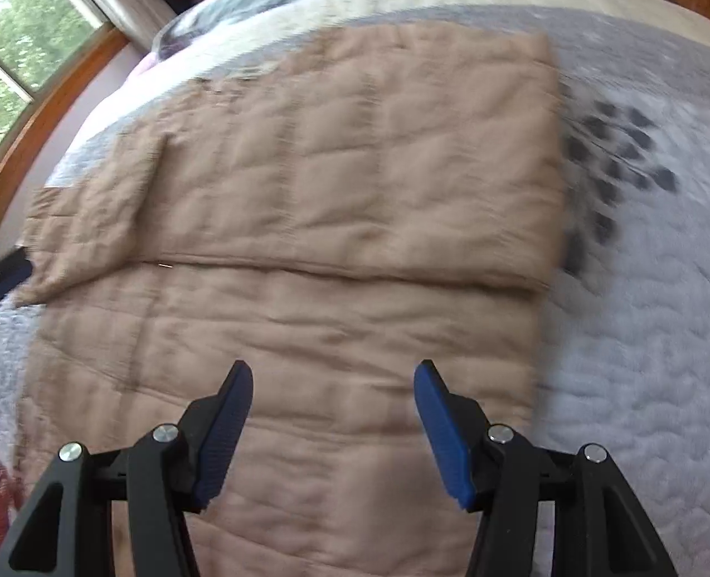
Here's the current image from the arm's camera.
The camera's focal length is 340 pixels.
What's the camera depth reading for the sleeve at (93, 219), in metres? 0.258 m
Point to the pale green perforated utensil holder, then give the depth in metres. no pale green perforated utensil holder in view
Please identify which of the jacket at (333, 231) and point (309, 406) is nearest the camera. point (309, 406)
